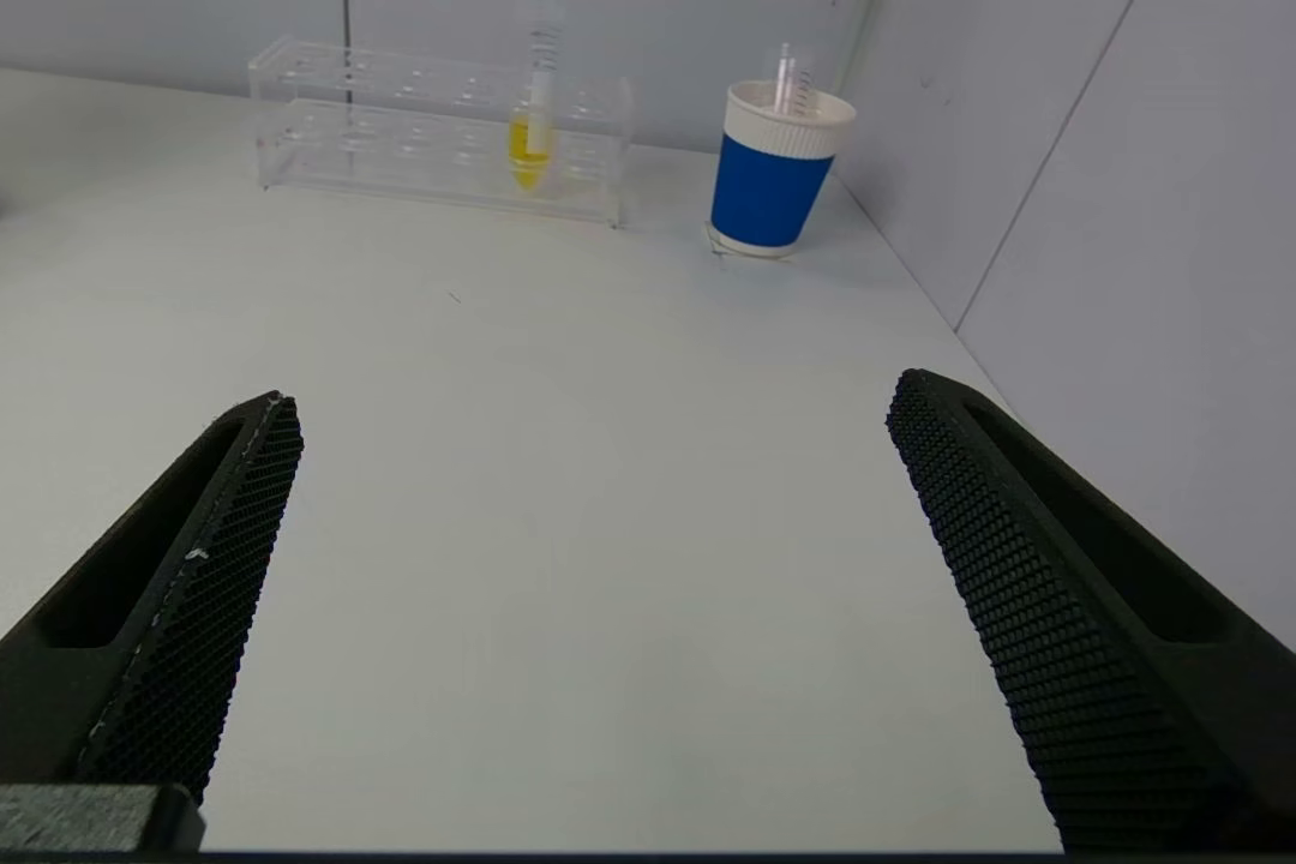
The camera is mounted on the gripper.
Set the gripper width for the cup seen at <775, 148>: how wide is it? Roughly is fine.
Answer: 6 centimetres
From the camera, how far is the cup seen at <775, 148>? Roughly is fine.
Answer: 46 centimetres
